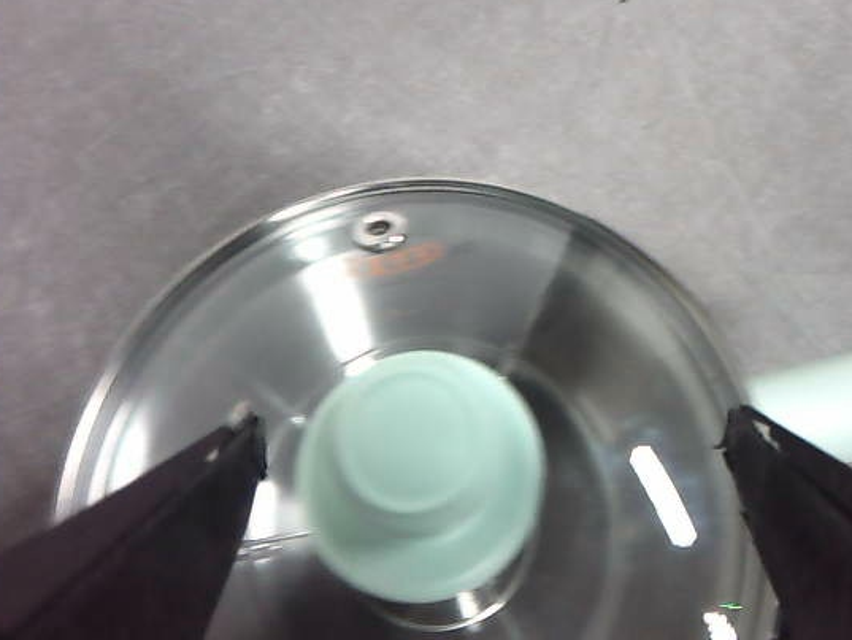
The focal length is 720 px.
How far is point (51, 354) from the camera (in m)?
0.321
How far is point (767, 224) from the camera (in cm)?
36.2
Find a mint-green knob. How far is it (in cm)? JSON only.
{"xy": [419, 466], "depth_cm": 12.6}
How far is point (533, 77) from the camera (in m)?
0.396
